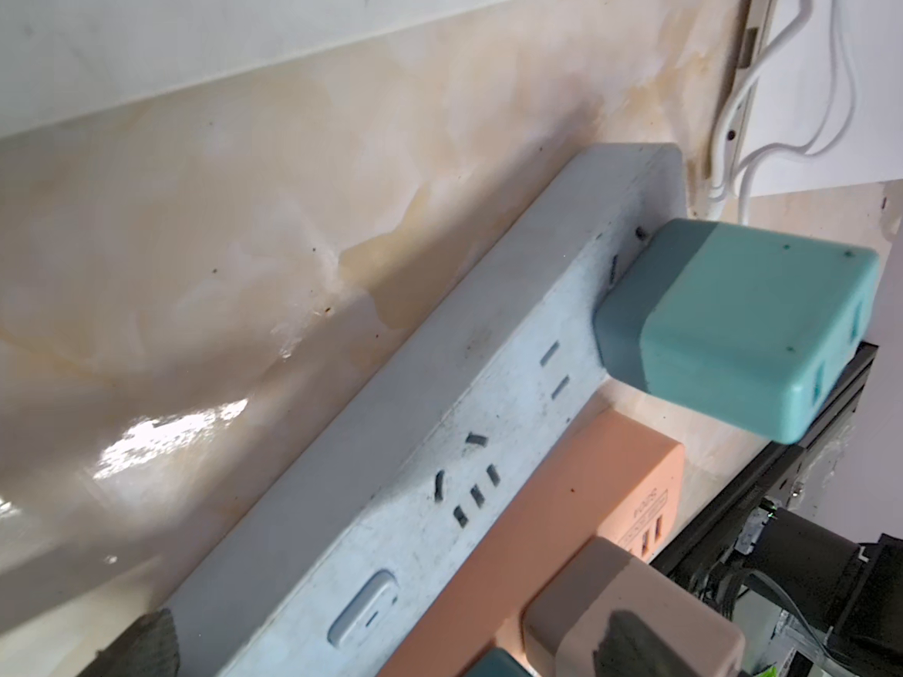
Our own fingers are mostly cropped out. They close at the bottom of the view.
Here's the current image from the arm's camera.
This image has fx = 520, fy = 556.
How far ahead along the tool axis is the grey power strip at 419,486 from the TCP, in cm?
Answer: 2.7 centimeters or so.
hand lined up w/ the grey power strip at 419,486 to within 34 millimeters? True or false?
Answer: true
